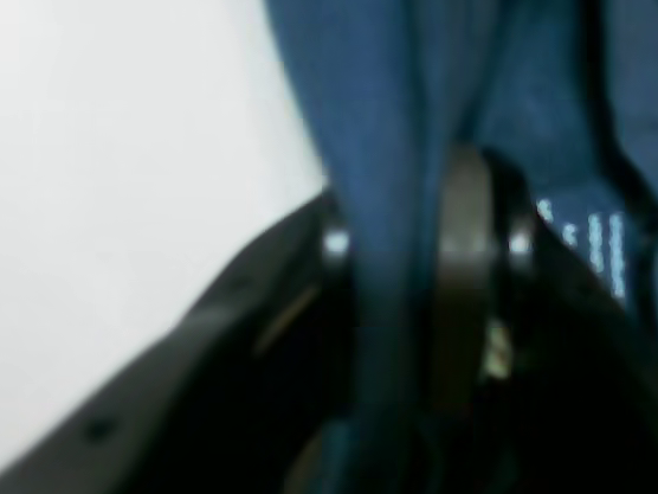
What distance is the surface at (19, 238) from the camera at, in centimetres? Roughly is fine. The depth is 10 cm.
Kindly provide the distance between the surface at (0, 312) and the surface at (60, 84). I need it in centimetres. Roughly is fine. ~3 cm
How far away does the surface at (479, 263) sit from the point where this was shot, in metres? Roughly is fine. I'd estimate 0.09 m.
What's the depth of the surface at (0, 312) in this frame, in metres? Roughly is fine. It's about 0.10 m away.
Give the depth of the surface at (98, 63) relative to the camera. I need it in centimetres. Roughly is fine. Roughly 9 cm from the viewpoint.
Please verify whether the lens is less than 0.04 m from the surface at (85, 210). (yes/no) No
